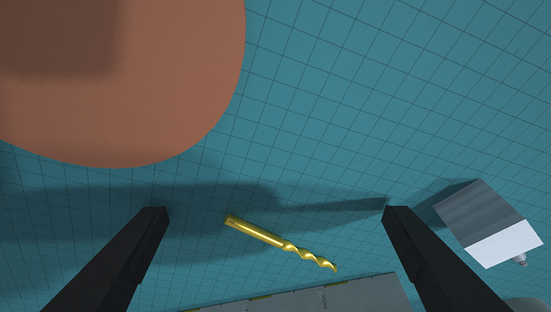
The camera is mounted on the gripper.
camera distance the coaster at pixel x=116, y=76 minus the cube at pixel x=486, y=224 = -25 millimeters
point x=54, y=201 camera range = 111 millimeters
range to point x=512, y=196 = 122 millimeters
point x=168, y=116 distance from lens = 86 millimeters
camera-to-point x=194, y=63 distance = 77 millimeters
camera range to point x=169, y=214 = 119 millimeters
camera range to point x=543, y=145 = 105 millimeters
